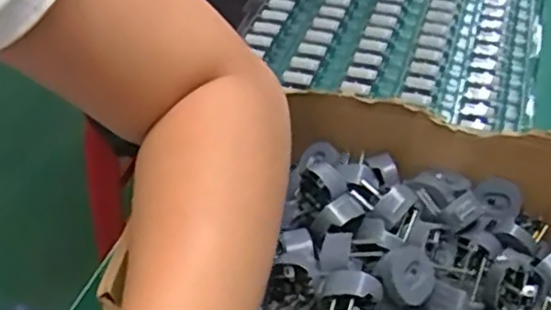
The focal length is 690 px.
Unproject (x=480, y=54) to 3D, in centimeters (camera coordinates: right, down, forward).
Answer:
(15.7, -7.7, 53.1)

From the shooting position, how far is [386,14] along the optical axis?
0.569m

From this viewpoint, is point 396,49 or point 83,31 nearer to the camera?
point 83,31

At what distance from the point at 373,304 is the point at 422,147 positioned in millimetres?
124

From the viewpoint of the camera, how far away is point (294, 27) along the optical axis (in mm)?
561

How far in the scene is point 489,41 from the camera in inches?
21.05

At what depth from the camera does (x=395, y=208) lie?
34.2cm

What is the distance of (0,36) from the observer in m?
0.218

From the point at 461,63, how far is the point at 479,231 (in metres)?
0.200

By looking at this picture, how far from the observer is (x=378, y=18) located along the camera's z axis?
56.1cm

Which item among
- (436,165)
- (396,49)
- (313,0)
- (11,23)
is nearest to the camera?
(11,23)

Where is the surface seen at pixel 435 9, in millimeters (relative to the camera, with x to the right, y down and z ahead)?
(134, -120, 579)

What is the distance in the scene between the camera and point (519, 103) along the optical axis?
1.570 ft

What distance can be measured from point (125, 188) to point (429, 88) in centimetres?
70.3

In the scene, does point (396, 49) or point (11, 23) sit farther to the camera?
point (396, 49)

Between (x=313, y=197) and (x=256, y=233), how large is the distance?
0.367 feet

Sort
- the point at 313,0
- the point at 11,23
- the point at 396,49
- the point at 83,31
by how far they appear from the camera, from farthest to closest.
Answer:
the point at 313,0 → the point at 396,49 → the point at 83,31 → the point at 11,23

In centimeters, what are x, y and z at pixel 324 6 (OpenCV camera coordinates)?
(4.1, -12.2, 58.1)

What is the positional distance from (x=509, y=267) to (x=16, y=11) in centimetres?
23.5

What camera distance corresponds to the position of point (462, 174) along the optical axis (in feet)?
1.290

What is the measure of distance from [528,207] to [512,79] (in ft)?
0.512

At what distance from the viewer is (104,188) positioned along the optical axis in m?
1.137
